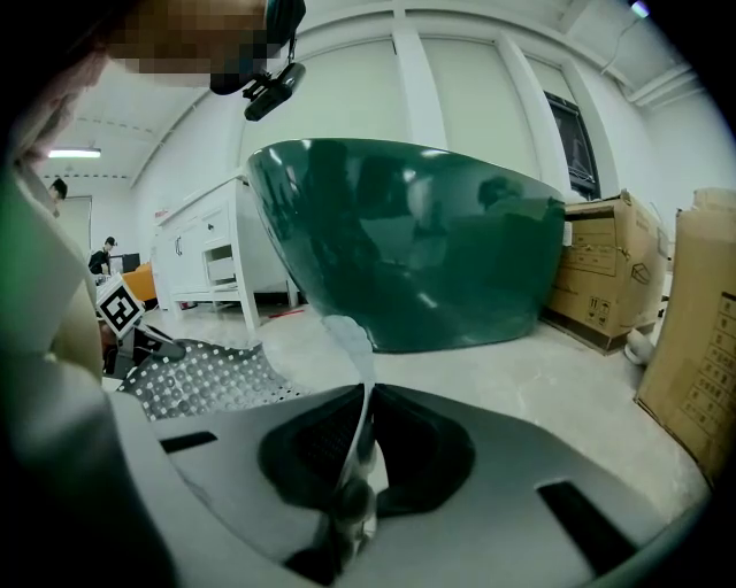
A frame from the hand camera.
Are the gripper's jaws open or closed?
The gripper looks closed, with its jaws together around a thin, pale piece of material.
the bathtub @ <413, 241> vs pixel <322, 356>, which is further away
pixel <322, 356>
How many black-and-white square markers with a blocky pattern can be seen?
One
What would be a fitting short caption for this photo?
Gripper facing a glossy green tub
